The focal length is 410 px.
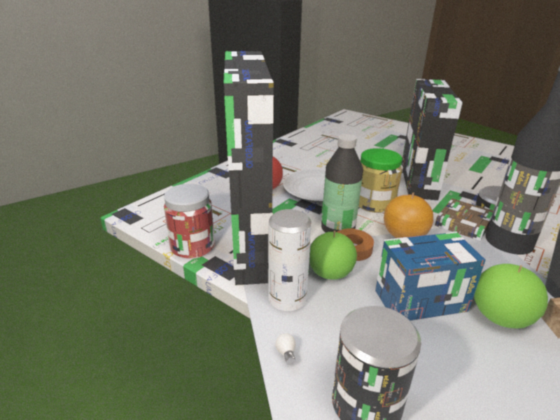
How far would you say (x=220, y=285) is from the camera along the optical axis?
59.5 centimetres

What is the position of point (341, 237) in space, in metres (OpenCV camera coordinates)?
(0.089, 0.040, 0.590)

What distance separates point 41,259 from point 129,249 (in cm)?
41.8

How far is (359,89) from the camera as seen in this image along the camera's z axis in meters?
3.84

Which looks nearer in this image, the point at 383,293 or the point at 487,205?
the point at 383,293

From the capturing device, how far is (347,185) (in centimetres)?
65.9

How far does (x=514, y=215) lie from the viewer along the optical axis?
0.64 metres

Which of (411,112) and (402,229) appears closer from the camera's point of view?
(402,229)

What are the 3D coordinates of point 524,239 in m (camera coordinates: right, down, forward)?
(0.394, 0.048, 0.655)

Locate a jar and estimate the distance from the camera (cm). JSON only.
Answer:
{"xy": [189, 220], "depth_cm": 60.8}

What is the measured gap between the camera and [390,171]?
0.74 m

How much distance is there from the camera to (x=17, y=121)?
7.665ft

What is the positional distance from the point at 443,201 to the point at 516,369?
1.346 ft

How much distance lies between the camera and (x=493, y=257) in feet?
2.18

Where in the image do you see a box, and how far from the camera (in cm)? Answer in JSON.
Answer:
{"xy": [429, 137], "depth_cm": 76.6}

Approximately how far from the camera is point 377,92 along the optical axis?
4.00m

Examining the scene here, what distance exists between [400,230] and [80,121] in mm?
2425

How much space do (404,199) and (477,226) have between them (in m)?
0.15

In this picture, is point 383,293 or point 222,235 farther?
point 222,235
